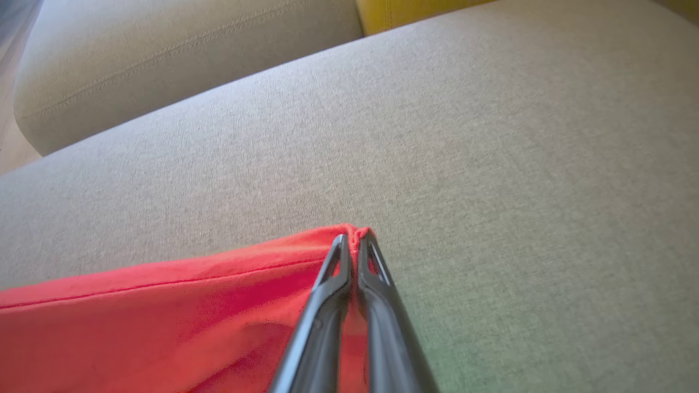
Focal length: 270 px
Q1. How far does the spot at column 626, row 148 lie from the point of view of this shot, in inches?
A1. 5.9 inches

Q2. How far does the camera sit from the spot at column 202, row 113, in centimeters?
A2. 23.4 centimeters

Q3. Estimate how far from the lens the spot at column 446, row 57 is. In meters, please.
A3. 0.202 meters

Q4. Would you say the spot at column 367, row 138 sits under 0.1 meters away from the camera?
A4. no

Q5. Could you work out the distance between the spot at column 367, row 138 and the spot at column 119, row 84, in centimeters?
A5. 43.2 centimeters

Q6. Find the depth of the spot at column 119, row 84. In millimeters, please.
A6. 386 millimeters

